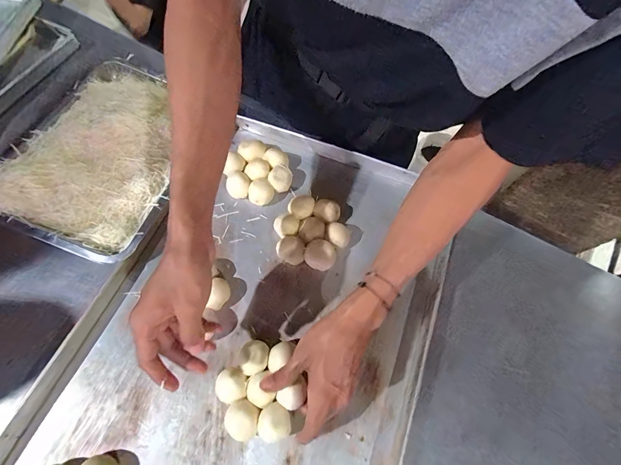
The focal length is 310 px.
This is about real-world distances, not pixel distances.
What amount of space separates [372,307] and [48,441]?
16.59 inches

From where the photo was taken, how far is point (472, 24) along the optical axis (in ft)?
0.790

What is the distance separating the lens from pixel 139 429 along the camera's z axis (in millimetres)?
382

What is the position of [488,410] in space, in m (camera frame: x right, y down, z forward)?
(0.245, 0.246, 0.425)

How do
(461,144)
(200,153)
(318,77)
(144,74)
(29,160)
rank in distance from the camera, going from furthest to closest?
(144,74)
(29,160)
(318,77)
(461,144)
(200,153)

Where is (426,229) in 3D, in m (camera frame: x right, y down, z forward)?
(0.132, -0.003, 0.350)

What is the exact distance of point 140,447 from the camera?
378mm

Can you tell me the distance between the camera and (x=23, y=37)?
2.036ft

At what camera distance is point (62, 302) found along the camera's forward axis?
43.7 centimetres

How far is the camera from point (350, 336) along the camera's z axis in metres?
0.334

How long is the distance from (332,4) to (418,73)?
0.100 meters

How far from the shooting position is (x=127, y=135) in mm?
482

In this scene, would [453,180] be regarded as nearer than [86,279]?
Yes

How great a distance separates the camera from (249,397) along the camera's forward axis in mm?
388

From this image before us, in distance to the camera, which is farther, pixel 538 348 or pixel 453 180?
pixel 538 348

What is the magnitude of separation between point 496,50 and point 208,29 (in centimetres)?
26.8

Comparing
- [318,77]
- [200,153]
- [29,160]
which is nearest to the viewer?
[200,153]

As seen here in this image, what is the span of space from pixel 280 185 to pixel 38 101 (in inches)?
20.81

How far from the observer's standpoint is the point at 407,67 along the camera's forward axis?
11.68 inches

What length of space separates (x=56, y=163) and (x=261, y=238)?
32.1 centimetres

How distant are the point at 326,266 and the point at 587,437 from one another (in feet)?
1.359

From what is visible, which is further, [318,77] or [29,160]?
[29,160]

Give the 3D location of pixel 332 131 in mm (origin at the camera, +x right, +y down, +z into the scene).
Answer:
(35, -165, 503)
